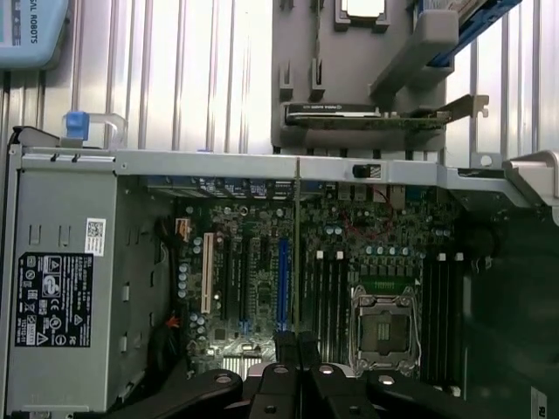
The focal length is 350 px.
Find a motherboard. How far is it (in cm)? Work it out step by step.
Pixel: (354, 290)
Edge pixels: (177, 280), (423, 278)
Size in the image = √((423 - 177)² + (280 - 278)²) = 246 px
Actual size ≈ 27.5 cm
Distance from the camera = focal length · actual size / size in the image = 350 · 27.5 / 246 = 39.1 cm
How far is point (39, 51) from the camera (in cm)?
36.2
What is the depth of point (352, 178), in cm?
23.9
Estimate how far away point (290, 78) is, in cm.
38.2
